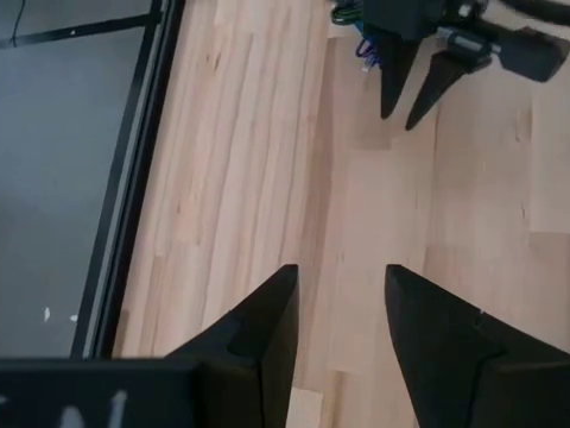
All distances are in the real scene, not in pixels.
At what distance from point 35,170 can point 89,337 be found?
1848 mm

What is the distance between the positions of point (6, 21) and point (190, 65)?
2606 mm

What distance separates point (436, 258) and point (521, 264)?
3.01 inches

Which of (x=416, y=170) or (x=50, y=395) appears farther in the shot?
(x=416, y=170)

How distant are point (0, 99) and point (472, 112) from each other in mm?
2669

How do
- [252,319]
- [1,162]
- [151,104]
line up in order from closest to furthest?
[252,319] → [151,104] → [1,162]

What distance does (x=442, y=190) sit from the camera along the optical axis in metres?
0.39

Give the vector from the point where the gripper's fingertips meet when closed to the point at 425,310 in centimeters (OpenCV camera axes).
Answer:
(1.1, 0.0, -3.3)

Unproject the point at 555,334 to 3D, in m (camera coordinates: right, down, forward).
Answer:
(0.238, 0.106, 0.320)

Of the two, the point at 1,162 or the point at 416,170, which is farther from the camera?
the point at 1,162

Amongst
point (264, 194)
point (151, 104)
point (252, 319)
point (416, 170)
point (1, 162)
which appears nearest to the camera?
point (252, 319)

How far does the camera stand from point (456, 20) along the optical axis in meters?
0.26

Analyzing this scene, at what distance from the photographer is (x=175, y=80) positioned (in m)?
0.58

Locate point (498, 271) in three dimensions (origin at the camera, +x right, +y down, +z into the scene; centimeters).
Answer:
(20.1, 5.4, 34.9)

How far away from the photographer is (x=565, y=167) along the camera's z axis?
1.132 ft

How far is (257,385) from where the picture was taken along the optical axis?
0.06m

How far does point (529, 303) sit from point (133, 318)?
0.46 meters

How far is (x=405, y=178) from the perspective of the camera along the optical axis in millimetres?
405

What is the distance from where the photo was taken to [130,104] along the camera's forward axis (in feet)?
6.08

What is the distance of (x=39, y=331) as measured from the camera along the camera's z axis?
1748mm

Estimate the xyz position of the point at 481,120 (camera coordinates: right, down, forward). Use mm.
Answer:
(204, -97, 386)

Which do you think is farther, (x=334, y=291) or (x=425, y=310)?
(x=334, y=291)

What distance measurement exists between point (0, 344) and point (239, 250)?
1.92m

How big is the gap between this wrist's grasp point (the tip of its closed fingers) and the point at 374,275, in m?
0.30

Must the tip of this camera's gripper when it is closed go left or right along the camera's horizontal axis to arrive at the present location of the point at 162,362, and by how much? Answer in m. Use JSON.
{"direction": "left", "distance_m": 0.029}

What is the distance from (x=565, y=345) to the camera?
0.32 meters

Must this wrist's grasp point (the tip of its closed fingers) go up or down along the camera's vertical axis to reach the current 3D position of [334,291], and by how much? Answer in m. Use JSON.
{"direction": "down", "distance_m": 0.063}
